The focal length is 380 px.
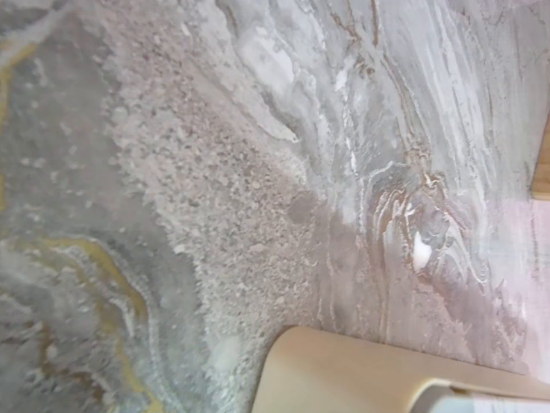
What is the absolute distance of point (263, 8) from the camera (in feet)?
0.425

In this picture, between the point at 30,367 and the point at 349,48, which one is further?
the point at 349,48

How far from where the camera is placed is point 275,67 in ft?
0.440

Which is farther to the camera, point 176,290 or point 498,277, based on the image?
point 498,277

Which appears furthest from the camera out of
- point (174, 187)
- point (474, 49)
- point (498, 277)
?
point (498, 277)

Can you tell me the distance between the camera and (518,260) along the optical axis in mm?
307

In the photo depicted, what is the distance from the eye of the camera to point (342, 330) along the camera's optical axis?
0.166 meters

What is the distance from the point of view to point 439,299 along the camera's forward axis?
0.728ft

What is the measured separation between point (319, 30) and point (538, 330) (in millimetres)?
373

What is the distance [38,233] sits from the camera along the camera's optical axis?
0.091 metres

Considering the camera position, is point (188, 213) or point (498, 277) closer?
point (188, 213)

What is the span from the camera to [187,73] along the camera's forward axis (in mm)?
114

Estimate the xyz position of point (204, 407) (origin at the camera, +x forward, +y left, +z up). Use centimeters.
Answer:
(12.2, 2.3, -6.2)

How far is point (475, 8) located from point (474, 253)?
14.0 centimetres

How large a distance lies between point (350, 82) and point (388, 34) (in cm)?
3.4

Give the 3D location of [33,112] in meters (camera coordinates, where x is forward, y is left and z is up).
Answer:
(0.090, 0.054, 0.019)

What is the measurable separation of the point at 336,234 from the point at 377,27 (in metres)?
0.086

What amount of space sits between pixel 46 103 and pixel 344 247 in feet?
0.380

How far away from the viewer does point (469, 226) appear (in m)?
0.242

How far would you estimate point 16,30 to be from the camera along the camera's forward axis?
88mm

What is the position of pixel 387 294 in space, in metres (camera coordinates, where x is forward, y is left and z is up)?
(0.187, -0.057, -0.042)

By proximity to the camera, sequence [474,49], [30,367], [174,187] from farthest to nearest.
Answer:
[474,49], [174,187], [30,367]

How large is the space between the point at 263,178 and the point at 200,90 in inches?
1.31
